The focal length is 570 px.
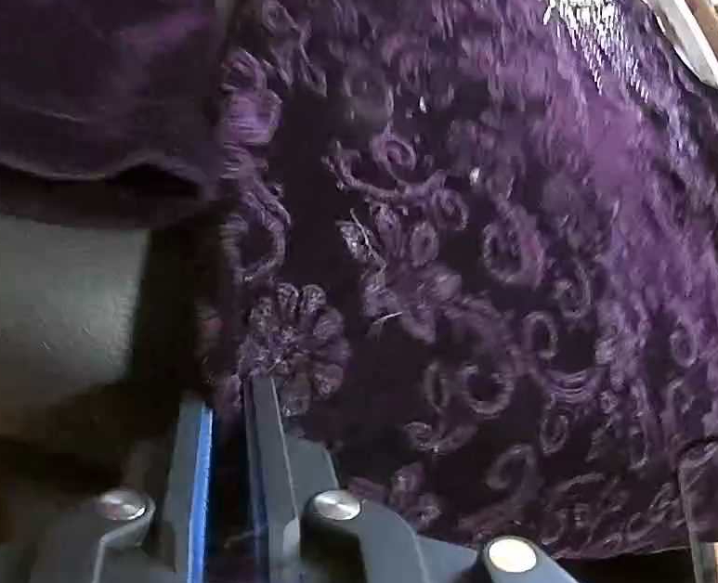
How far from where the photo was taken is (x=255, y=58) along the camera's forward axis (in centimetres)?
17.6

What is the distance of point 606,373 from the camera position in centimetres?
21.6

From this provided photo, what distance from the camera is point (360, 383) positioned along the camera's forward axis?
16.2 cm

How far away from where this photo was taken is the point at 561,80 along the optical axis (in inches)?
11.07

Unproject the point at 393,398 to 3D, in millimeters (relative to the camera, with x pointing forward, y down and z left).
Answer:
(166, 31, -11)

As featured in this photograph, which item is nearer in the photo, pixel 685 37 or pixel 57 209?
pixel 57 209

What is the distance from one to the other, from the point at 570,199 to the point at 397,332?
120 millimetres

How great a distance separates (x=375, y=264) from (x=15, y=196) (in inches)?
4.11

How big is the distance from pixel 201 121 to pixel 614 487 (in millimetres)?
204

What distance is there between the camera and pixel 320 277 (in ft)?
0.531

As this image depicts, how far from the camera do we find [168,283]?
0.146m

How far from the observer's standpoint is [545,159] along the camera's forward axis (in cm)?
24.2

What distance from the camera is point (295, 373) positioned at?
15.1cm

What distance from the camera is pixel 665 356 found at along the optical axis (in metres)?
0.250

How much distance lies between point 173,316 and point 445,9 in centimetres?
19.0

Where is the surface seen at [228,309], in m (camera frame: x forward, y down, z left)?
(0.143, 0.005, 0.033)

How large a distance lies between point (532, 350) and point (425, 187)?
6.8 centimetres

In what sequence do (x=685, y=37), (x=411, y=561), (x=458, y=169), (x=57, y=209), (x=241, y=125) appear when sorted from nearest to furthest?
(x=411, y=561) → (x=57, y=209) → (x=241, y=125) → (x=458, y=169) → (x=685, y=37)

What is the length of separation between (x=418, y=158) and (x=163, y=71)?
91 millimetres

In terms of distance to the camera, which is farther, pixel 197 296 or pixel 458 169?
pixel 458 169

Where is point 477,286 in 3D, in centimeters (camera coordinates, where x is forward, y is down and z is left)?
(19.5, -0.1, -4.1)

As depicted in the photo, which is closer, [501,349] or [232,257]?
[232,257]

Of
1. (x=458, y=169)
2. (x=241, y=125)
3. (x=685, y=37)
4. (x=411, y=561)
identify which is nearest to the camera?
(x=411, y=561)
